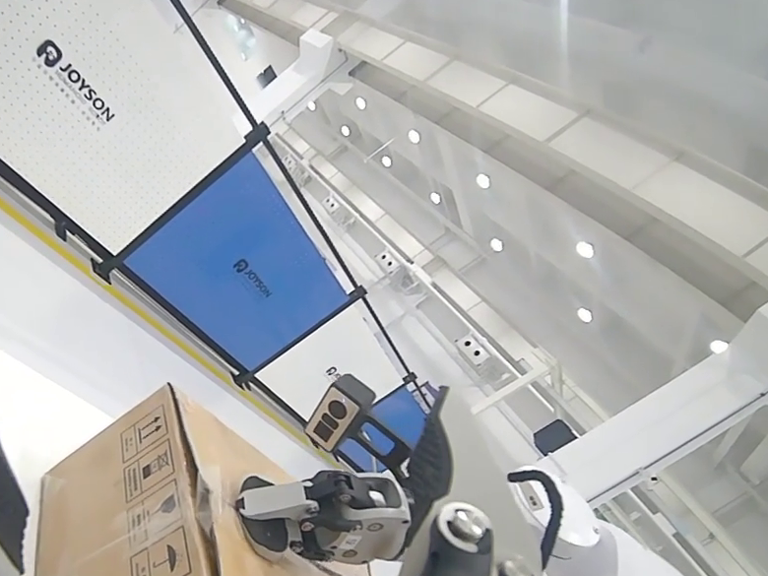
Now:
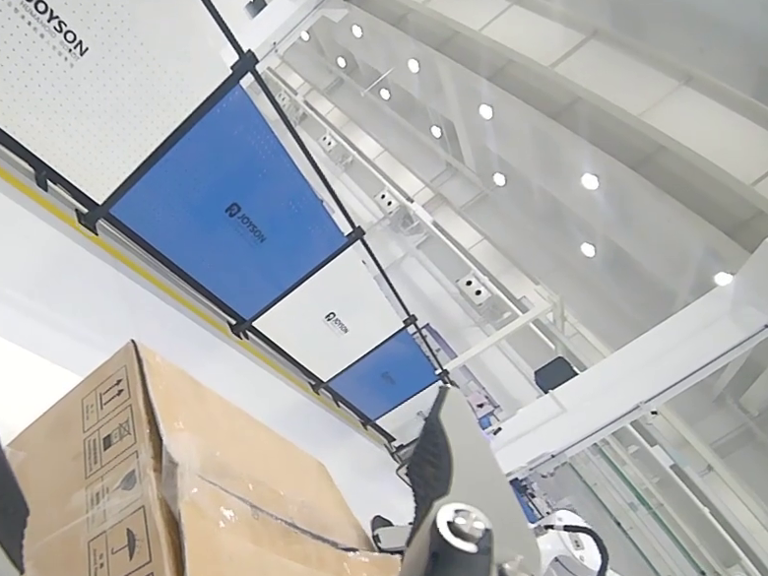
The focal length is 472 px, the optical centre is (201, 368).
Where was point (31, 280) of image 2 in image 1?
[46, 323]
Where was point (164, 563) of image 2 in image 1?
[203, 574]
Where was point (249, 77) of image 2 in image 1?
[260, 144]
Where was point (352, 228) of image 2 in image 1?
[353, 287]
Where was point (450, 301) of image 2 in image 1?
[449, 361]
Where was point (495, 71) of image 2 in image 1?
[492, 144]
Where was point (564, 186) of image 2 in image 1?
[560, 253]
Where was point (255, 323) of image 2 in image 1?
[257, 374]
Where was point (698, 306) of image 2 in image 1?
[695, 373]
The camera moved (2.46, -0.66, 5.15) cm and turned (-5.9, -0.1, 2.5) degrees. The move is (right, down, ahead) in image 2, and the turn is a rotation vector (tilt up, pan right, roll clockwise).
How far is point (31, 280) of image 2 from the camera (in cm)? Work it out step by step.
In image 1: (46, 323)
Lens distortion: small
Without the rotation = (46, 323) rotated by (5.9, 0.1, -2.5) degrees = (42, 280)
Disparity in x = 42 - 31 = 11 px
Pixels from centre = 42 - 201 = -159 px
Depth = (focal length × move right - pixels from centre × move ahead) / disparity = (472 × 2.46 - (-159) × 5.15) / 11 = (1161.12 - (-818.85)) / 11 = 1979.97 / 11 = 180.0 cm
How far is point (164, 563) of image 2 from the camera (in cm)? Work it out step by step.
In image 1: (203, 574)
Lens distortion: small
Without the rotation = (203, 574) rotated by (5.9, 0.1, -2.5) degrees = (211, 518)
Disparity in x = 211 - 164 = 47 px
Pixels from centre = 211 - 201 = 10 px
Depth = (focal length × move right - pixels from centre × move ahead) / disparity = (472 × 2.46 - 10 × 5.15) / 47 = (1161.12 - 51.5) / 47 = 1109.62 / 47 = 23.6 cm
